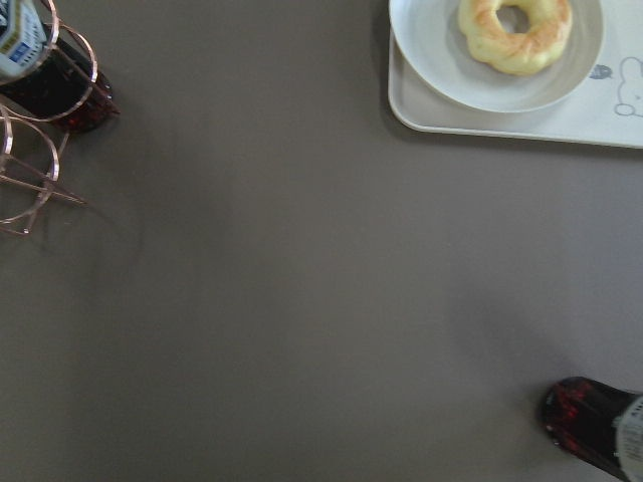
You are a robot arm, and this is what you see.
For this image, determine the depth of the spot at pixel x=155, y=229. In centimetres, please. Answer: Depth: 41.4 cm.
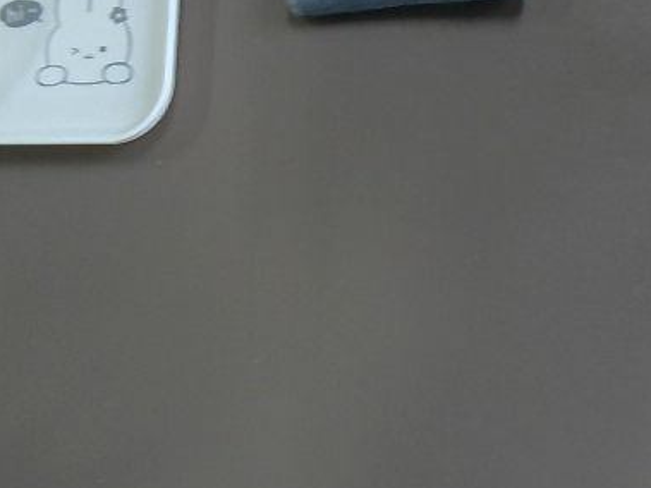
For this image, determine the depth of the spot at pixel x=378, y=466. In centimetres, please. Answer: Depth: 38.1 cm.
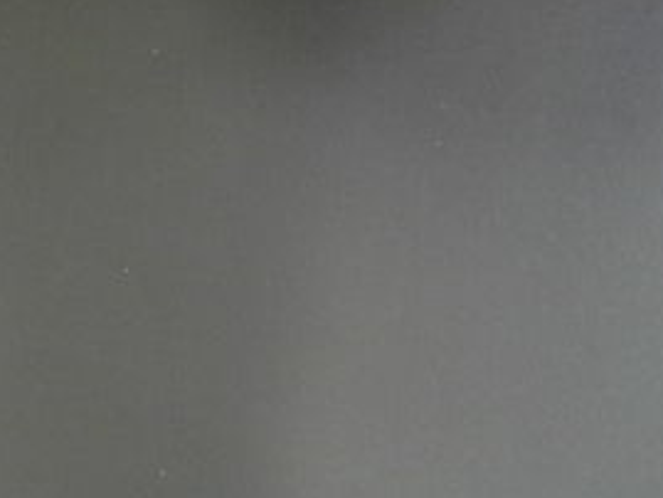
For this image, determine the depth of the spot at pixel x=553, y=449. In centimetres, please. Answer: Depth: 36.0 cm.
